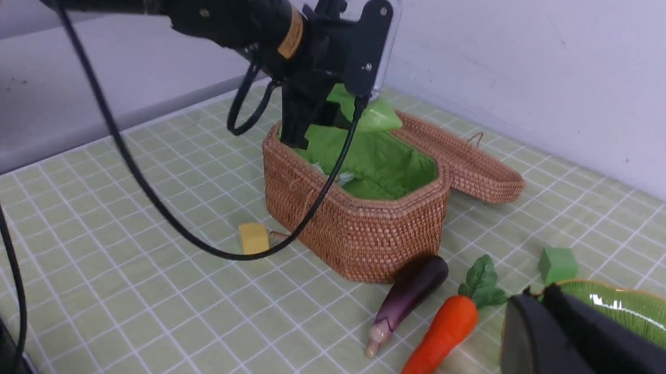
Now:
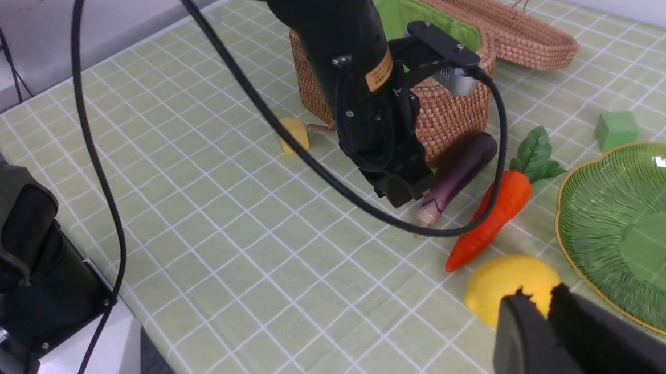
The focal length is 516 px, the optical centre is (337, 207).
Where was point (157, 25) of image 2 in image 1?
[134, 120]
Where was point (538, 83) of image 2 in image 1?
[488, 213]
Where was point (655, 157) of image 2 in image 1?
[592, 295]
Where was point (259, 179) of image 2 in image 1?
[215, 282]
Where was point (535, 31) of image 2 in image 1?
[487, 166]
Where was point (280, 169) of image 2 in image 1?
[237, 274]
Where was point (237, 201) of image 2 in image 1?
[189, 303]
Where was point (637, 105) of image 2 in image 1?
[577, 242]
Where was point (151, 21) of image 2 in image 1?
[129, 115]
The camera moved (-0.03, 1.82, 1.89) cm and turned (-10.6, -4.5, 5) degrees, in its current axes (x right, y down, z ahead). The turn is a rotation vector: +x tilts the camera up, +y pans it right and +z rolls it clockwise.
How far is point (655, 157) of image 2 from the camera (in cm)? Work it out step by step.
Match in image 1: (592, 295)
Lens distortion: small
Without the rotation = (592, 295) rotated by (10.6, 4.5, -5) degrees = (644, 175)
Disparity in y = 175 − 157 = 18 px
Pixels from centre = 175 − 207 = -32 px
Depth = (focal length × move down − pixels from centre × move ahead) / disparity = (516 × 1.82 − (-32) × 1.89) / 18 = (939.12 − (-60.48)) / 18 = 999.6 / 18 = 55.5 cm
